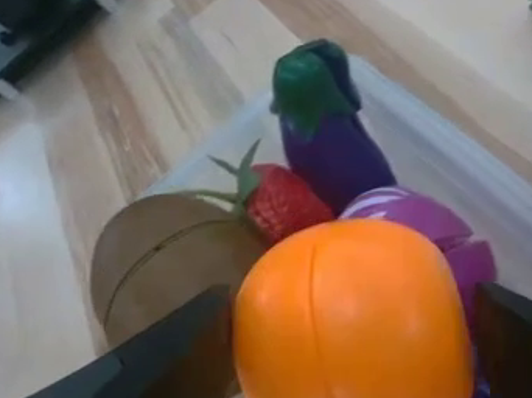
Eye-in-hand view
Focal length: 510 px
Which side edge of the frame is the toy orange at pixel 353,355 farthest from: left or right?
A: left B: right
A: left

Sweeping a ruler's edge bottom-to-top across the picture, which object does it meet first, the strawberry at pixel 274,199 or the toy orange at pixel 353,355?
A: the strawberry B: the toy orange
B: the toy orange

Sweeping a ruler's edge top-to-bottom across the picture, which object does it meet first, the toy orange at pixel 353,355 or the strawberry at pixel 274,199?
A: the strawberry B: the toy orange
A: the strawberry

